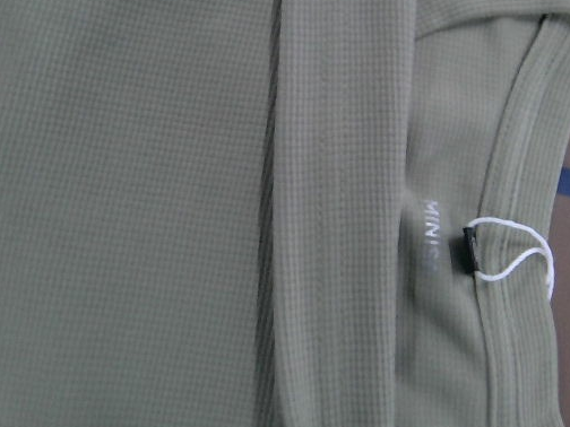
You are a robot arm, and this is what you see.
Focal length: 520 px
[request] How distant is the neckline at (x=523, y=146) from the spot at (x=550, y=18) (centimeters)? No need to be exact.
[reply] 5 centimetres
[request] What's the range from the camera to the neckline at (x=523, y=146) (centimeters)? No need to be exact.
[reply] 18 centimetres
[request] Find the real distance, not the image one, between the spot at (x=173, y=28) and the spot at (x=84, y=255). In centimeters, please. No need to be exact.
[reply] 8 centimetres
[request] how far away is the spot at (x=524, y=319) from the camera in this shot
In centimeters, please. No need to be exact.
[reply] 18 centimetres
